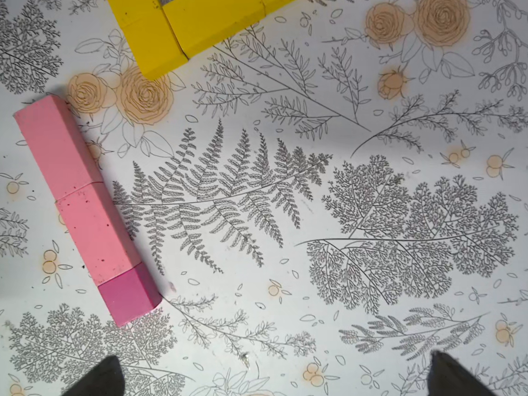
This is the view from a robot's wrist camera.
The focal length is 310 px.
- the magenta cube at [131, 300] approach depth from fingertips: 10 cm
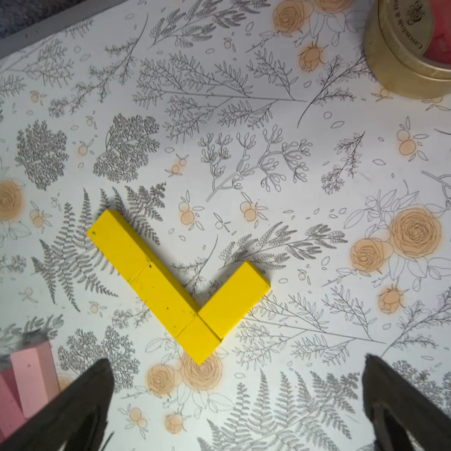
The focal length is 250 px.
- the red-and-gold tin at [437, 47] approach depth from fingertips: 14 cm
